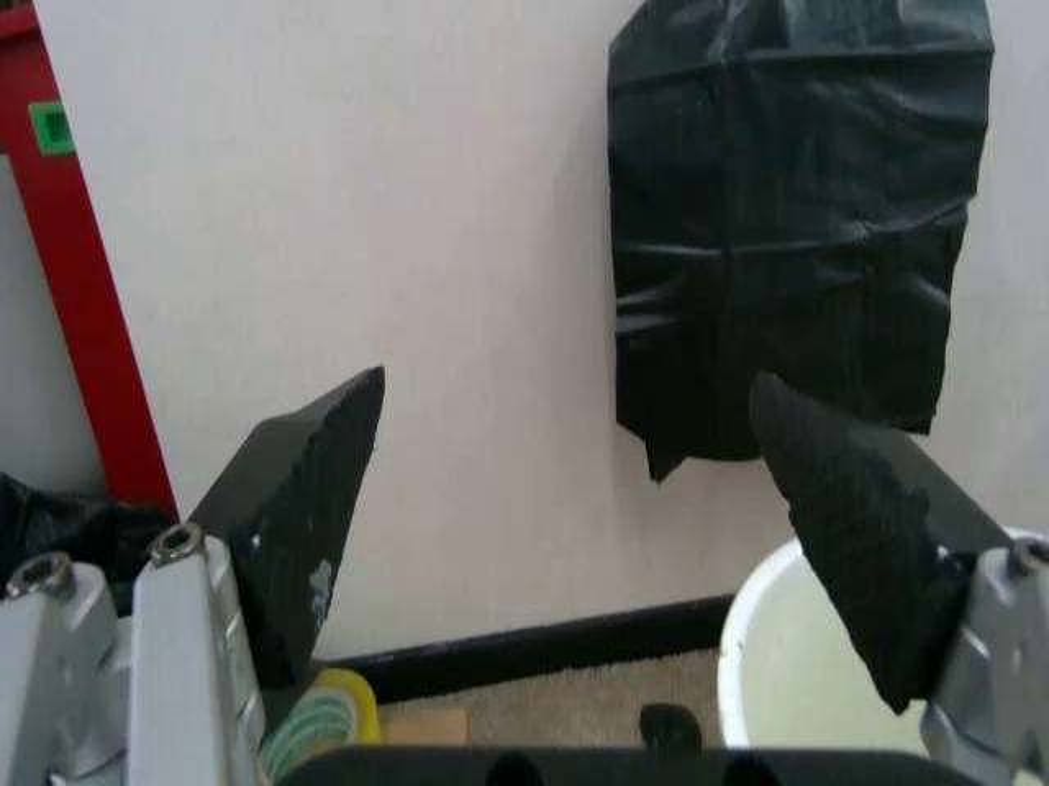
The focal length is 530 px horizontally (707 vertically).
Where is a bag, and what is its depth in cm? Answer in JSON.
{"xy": [795, 140], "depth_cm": 39.6}
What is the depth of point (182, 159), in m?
0.455
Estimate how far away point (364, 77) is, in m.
0.450
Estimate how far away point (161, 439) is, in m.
0.518
